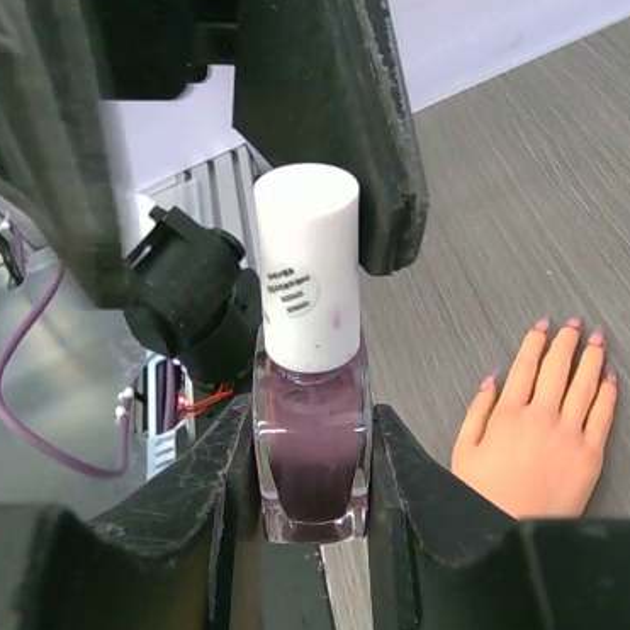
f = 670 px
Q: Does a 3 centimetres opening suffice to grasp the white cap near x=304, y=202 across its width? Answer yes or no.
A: Yes
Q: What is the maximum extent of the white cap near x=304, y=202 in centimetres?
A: Approximately 3.3 centimetres
